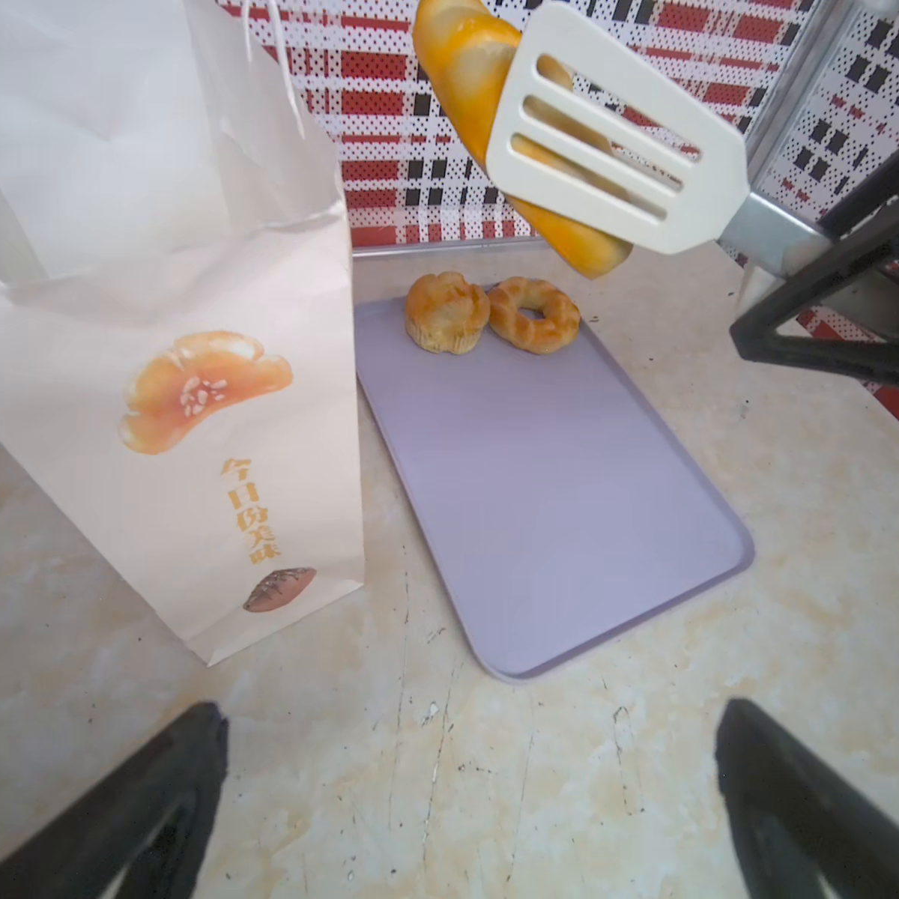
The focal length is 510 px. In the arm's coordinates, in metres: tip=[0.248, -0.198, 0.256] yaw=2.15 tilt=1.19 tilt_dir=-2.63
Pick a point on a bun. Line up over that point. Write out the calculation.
Bun: pixel (446, 312)
Spot straight below the gripper: (394, 857)
Offset right in the image ≈ 0.012 m
Offset up in the image ≈ 0.388 m
Image right, in the arm's axes = (cos(yaw), sin(yaw)) = (cos(2.15), sin(2.15)) = (-0.547, 0.837)
Image up, in the arm's axes = (-sin(yaw), cos(yaw)) = (-0.837, -0.547)
Move = offset right × image right + offset up × image up = 0.012 × (-0.547, 0.837) + 0.388 × (-0.837, -0.547) = (-0.331, -0.202) m
New position = tip + move = (0.248, -0.198) + (-0.331, -0.202) = (-0.083, -0.400) m
Length of the move = √((-0.331)² + (-0.202)²) = 0.388 m
Lined up before the move (within 0.02 m)? 0.388 ≥ 0.02, so no
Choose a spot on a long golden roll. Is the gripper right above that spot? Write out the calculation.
Long golden roll: pixel (468, 85)
Spot straight below the gripper: (394, 857)
Offset right in the image ≈ -0.006 m, after correcting for the viewing angle (in raw pixels, the point is right of the landing spot)
Offset up in the image ≈ 0.182 m
Image right, in the arm's axes = (cos(yaw), sin(yaw)) = (cos(2.15), sin(2.15)) = (-0.547, 0.837)
Image up, in the arm's axes = (-sin(yaw), cos(yaw)) = (-0.837, -0.547)
Move = offset right × image right + offset up × image up = -0.006 × (-0.547, 0.837) + 0.182 × (-0.837, -0.547) = (-0.149, -0.105) m
New position = tip + move = (0.248, -0.198) + (-0.149, -0.105) = (0.099, -0.303) m
Length of the move = √((-0.149)² + (-0.105)²) = 0.182 m
Lined up (within 0.02 m)? 0.182 ≥ 0.02, so no
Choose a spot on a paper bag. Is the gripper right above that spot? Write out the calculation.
Paper bag: pixel (106, 312)
Spot straight below the gripper: (394, 857)
Offset right in the image ≈ -0.100 m
Offset up in the image ≈ 0.093 m
Image right, in the arm's axes = (cos(yaw), sin(yaw)) = (cos(2.15), sin(2.15)) = (-0.547, 0.837)
Image up, in the arm's axes = (-sin(yaw), cos(yaw)) = (-0.837, -0.547)
Move = offset right × image right + offset up × image up = -0.100 × (-0.547, 0.837) + 0.093 × (-0.837, -0.547) = (-0.023, -0.135) m
New position = tip + move = (0.248, -0.198) + (-0.023, -0.135) = (0.225, -0.333) m
Length of the move = √((-0.023)² + (-0.135)²) = 0.137 m
Lined up (within 0.02 m)? 0.137 ≥ 0.02, so no
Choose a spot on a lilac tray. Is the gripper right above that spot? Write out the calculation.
Lilac tray: pixel (551, 482)
Spot straight below the gripper: (394, 857)
Offset right in the image ≈ 0.114 m
Offset up in the image ≈ 0.244 m
Image right, in the arm's axes = (cos(yaw), sin(yaw)) = (cos(2.15), sin(2.15)) = (-0.547, 0.837)
Image up, in the arm's axes = (-sin(yaw), cos(yaw)) = (-0.837, -0.547)
Move = offset right × image right + offset up × image up = 0.114 × (-0.547, 0.837) + 0.244 × (-0.837, -0.547) = (-0.267, -0.038) m
New position = tip + move = (0.248, -0.198) + (-0.267, -0.038) = (-0.019, -0.236) m
Length of the move = √((-0.267)² + (-0.038)²) = 0.270 m
Lined up (within 0.02 m)? 0.270 ≥ 0.02, so no
